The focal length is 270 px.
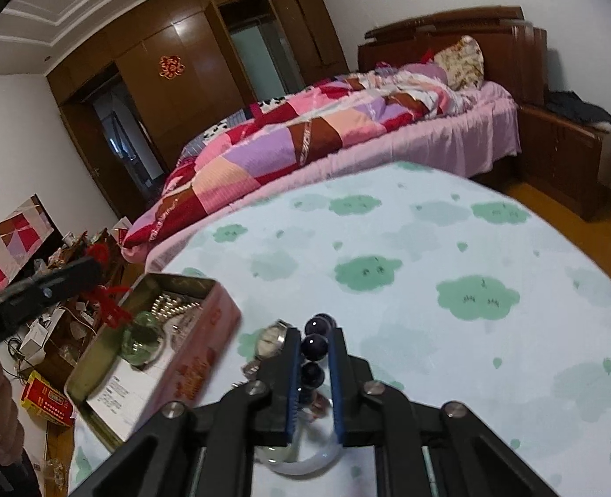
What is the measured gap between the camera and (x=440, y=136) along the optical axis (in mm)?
933

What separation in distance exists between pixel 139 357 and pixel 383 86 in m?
1.565

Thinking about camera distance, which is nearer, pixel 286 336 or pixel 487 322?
pixel 286 336

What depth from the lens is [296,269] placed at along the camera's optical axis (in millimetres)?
293

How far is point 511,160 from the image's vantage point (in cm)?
112.5

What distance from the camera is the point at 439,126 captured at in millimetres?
947

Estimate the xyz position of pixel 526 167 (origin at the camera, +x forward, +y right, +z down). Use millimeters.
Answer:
(1047, 1191, -473)

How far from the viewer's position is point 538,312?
14.4 centimetres

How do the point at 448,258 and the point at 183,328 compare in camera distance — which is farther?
the point at 183,328

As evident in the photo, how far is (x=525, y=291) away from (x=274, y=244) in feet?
0.934

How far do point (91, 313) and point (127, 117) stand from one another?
3878 mm

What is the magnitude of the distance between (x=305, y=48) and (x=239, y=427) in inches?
142.57

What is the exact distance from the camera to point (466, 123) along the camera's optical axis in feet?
3.092

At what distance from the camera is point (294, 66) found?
2.758m

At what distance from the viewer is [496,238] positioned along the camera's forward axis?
0.704 feet

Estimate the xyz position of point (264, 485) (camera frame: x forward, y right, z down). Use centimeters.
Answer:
(12.8, -2.9, 16.0)

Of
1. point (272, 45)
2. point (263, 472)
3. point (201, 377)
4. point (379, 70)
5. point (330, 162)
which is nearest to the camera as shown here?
point (263, 472)

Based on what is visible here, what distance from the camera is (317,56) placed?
2.753 meters

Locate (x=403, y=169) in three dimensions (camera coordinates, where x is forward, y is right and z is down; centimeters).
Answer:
(36.8, 14.3, -11.8)

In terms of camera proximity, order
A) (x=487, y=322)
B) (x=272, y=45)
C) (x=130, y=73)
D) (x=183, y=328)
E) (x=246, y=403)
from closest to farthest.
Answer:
(x=246, y=403), (x=487, y=322), (x=183, y=328), (x=130, y=73), (x=272, y=45)

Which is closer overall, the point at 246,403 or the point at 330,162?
the point at 246,403

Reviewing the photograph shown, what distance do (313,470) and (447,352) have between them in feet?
0.405

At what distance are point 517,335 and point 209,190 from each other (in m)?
0.934
